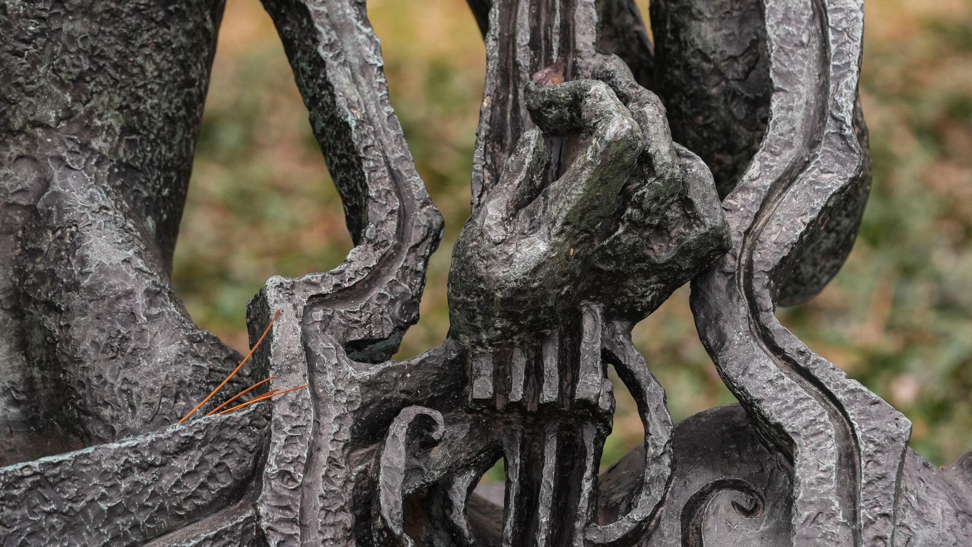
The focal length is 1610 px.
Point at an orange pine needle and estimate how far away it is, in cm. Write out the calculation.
Pixel: (234, 370)
Endpoints: (181, 422), (279, 310)
Apparent span = √((279 - 181)² + (422 - 310)²) = 149 px
Real span ≈ 7.5 cm
Depth = focal length × real span / apparent span = 1610 × 7.5 / 149 = 81.0 cm
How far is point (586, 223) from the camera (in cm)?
73.7
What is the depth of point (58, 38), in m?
0.839
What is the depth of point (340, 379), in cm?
75.6
